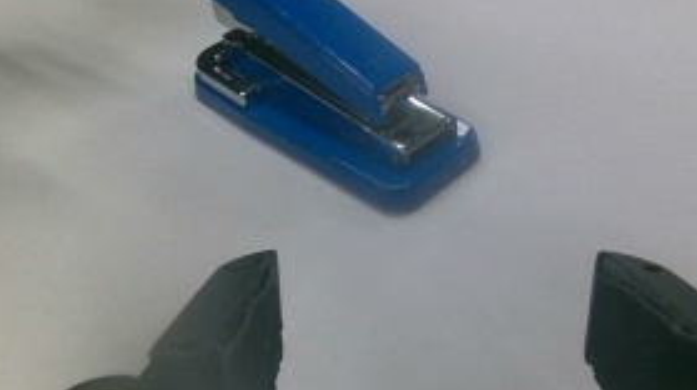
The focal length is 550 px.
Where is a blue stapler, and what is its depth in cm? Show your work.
Position in the image: (303, 73)
Edges: (270, 143), (361, 21)
Span in pixels = √((361 − 270)² + (143 − 21)²) = 152 px
Real span ≈ 5.8 cm
Depth = focal length × real span ÷ span in pixels = 550 × 5.8 ÷ 152 = 21.0 cm
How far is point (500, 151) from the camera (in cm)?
20.9
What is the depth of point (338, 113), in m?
0.201
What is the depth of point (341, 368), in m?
0.152
